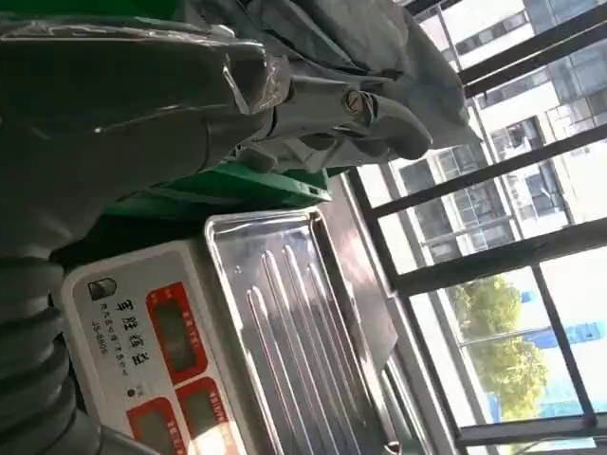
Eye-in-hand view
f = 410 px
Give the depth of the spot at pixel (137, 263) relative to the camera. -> ~0.29 metres.
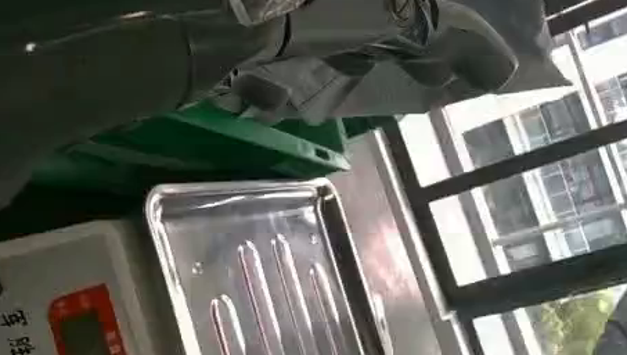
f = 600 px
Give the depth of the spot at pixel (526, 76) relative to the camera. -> ~0.27 metres.
